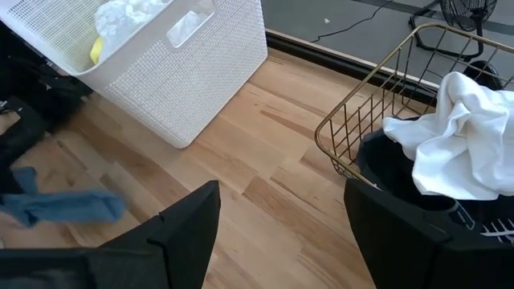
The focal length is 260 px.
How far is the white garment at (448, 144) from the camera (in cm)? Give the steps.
Physical span ≈ 12.8 cm
Endpoints: (448, 74), (448, 196)
Apparent span = 196 - 74 = 122 px
Depth = focal length × physical span / apparent span = 260 × 12.8 / 122 = 27.3 cm
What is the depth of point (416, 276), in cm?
6.5
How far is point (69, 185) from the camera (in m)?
0.486
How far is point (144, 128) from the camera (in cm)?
50.8
